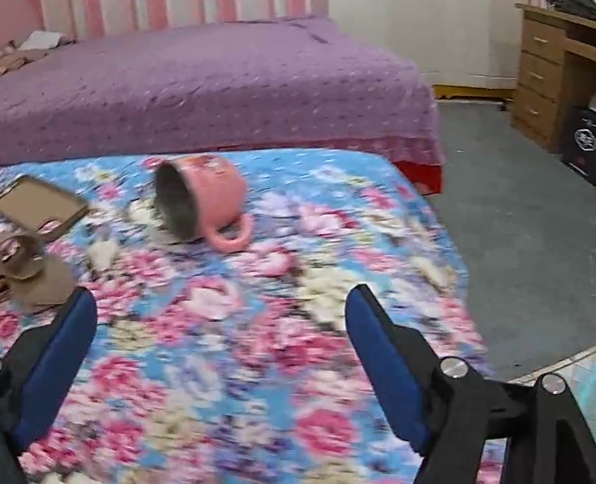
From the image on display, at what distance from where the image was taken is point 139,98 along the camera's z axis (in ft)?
2.952

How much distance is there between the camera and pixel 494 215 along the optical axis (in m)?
1.273

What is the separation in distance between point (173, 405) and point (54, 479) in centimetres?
9.1

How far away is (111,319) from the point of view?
0.268 metres

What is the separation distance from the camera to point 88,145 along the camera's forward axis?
0.934 metres

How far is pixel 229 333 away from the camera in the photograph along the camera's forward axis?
0.267 meters

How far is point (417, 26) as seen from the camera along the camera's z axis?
2.085 metres

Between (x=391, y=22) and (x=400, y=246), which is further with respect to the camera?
(x=391, y=22)

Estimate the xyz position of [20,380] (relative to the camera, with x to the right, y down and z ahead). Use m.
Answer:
(-0.057, 0.033, 0.064)

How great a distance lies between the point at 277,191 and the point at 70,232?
0.224 metres

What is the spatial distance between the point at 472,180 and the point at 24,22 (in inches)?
119.20

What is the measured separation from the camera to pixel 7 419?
56 millimetres

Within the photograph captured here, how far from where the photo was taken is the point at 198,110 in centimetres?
93.0

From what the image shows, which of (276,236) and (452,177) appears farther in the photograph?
(452,177)

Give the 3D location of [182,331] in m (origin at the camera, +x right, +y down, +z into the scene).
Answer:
(-0.080, 0.066, 0.265)

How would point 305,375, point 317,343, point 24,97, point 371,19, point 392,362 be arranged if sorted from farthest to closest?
1. point 371,19
2. point 24,97
3. point 317,343
4. point 305,375
5. point 392,362

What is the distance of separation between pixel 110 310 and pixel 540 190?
1.663 m

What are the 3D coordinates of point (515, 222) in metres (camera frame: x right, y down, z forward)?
(0.788, -0.037, 1.233)

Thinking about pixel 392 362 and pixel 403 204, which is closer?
pixel 392 362

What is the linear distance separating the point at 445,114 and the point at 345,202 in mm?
2033

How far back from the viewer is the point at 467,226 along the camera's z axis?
4.011ft

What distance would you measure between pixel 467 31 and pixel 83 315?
2.737 meters

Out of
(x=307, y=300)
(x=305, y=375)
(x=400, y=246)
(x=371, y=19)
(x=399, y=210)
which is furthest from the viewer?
(x=371, y=19)
